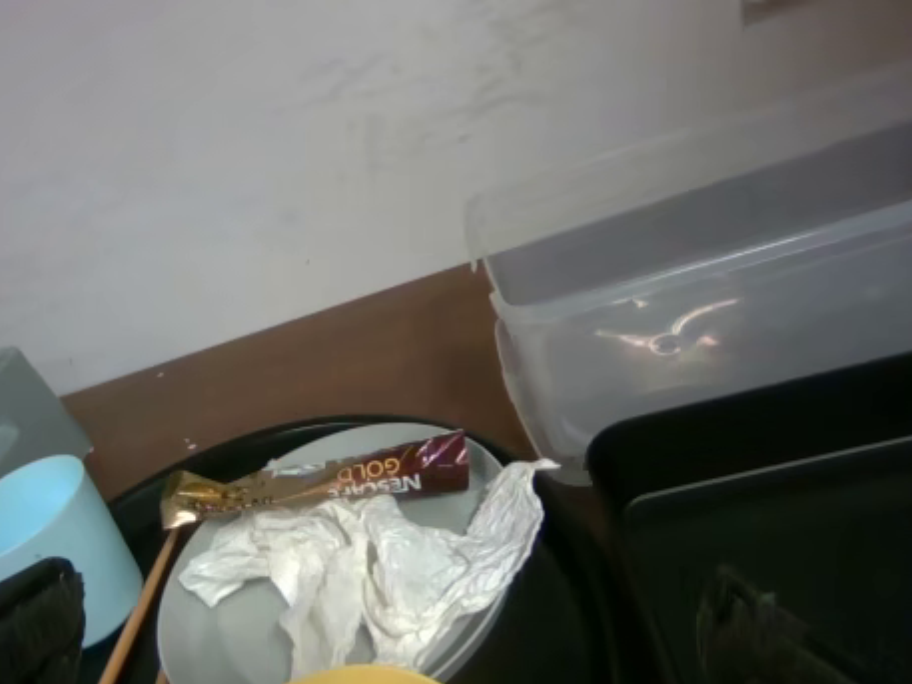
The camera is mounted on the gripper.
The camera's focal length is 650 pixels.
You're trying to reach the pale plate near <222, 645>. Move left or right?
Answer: left
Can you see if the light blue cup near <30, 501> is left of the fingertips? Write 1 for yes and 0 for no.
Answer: 1
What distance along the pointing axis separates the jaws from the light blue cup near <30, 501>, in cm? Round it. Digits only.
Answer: 21
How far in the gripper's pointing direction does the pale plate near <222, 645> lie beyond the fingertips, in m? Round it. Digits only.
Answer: 0.16
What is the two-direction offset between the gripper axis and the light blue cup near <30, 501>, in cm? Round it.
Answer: left: 20, then down: 15
